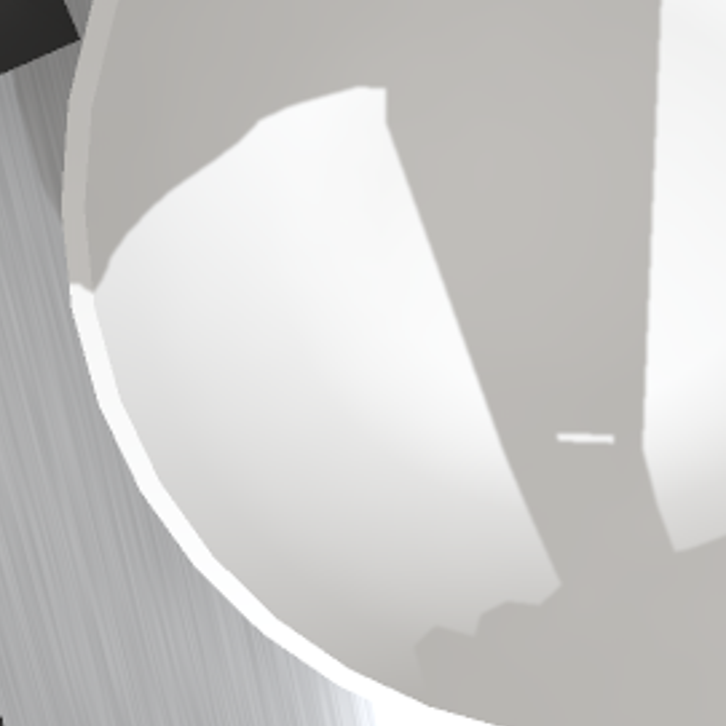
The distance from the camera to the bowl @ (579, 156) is 12.7 centimetres.
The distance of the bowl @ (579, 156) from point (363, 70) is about 3.7 centimetres.
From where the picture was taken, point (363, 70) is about 12.0 centimetres away.
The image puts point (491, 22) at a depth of 12.1 centimetres.
